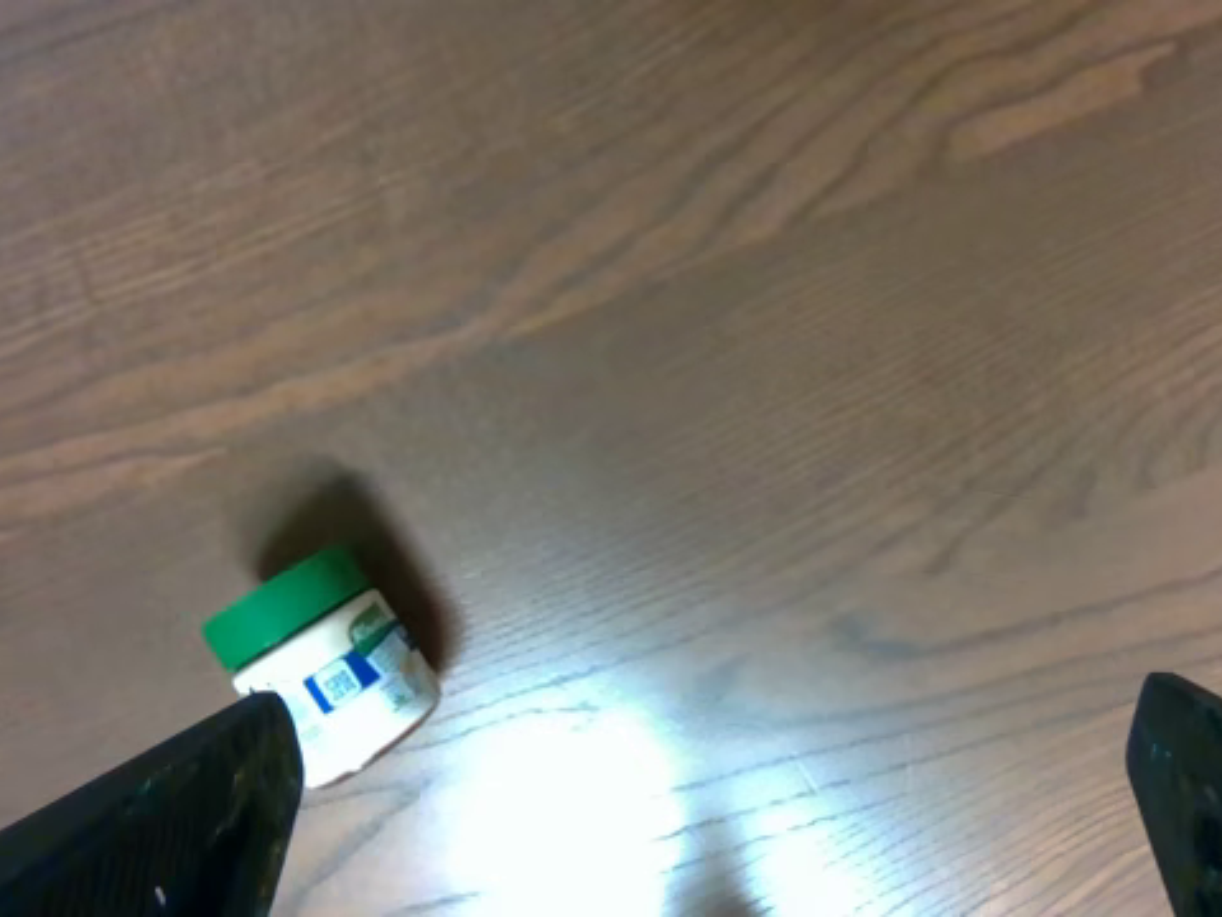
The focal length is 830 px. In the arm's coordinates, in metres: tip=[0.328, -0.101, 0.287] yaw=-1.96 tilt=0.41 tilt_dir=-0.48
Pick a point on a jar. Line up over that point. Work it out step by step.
Jar: at (311, 645)
Where the gripper would land: (676, 515)
Gap right in the picture ≈ -0.142 m
Gap up in the picture ≈ -0.045 m
Picture right, in the arm's axes = (cos(yaw), sin(yaw)) = (cos(-1.96), sin(-1.96)) = (-0.379, -0.925)
Picture up, in the arm's axes = (-sin(yaw), cos(yaw)) = (0.925, -0.379)
Move = gap right × picture right + gap up × picture up = -0.142 × (-0.379, -0.925) + (-0.045) × (0.925, -0.379) = (0.012, 0.148) m
Goal = tip + move = (0.328, -0.101) + (0.012, 0.148) = (0.340, 0.047) m
Length of the move = √(0.012² + 0.148²) = 0.148 m
Lined up before moving (within 0.02 m)? 0.148 ≥ 0.02, so no
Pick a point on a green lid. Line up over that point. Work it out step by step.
Green lid: at (316, 584)
Where the gripper would land: (676, 515)
Gap right in the picture ≈ -0.148 m
Gap up in the picture ≈ -0.024 m
Picture right, in the arm's axes = (cos(yaw), sin(yaw)) = (cos(-1.96), sin(-1.96)) = (-0.379, -0.925)
Picture up, in the arm's axes = (-sin(yaw), cos(yaw)) = (0.925, -0.379)
Move = gap right × picture right + gap up × picture up = -0.148 × (-0.379, -0.925) + (-0.024) × (0.925, -0.379) = (0.034, 0.146) m
Goal = tip + move = (0.328, -0.101) + (0.034, 0.146) = (0.362, 0.045) m
Length of the move = √(0.034² + 0.146²) = 0.150 m
Lined up before moving (within 0.02 m)? 0.150 ≥ 0.02, so no
